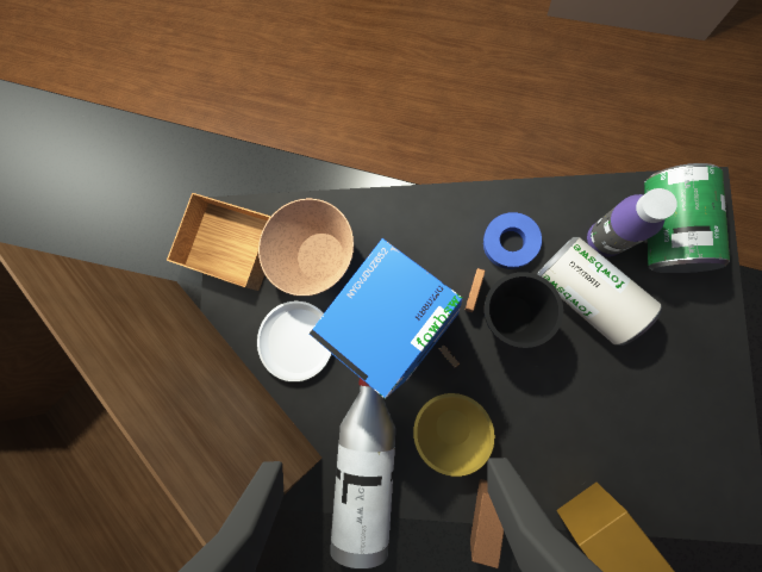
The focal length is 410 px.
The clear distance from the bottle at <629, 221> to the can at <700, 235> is 0.9 centimeters.
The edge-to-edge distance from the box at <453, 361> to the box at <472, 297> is 5.1 centimeters.
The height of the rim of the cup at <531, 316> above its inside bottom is 8.1 centimeters.
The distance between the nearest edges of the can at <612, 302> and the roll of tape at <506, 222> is 1.6 centimeters.
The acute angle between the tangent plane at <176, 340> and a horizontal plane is 90°.
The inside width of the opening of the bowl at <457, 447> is 8.5 centimeters.
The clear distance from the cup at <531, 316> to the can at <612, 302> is 1.5 centimeters.
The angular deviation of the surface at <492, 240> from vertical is 90°.
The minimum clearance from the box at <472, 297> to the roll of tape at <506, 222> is 2.1 centimeters.
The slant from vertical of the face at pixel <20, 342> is 0°.
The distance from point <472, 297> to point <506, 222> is 11.0 centimeters.
